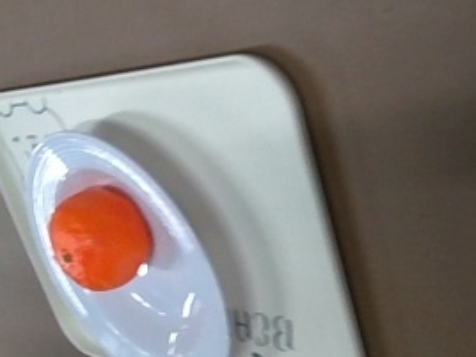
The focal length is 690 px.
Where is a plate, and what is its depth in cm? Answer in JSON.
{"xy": [180, 338], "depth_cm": 55.1}
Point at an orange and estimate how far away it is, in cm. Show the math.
Location: (100, 237)
Edge pixels: (78, 192), (125, 285)
Span in the image = √((125 − 78)² + (285 − 192)²) = 104 px
Physical span ≈ 7.7 cm
Distance = focal length × physical span ÷ span in the image = 690 × 7.7 ÷ 104 = 51.1 cm
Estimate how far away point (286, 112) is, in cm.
37.7
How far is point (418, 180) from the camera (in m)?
0.349
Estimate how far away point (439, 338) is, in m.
0.385
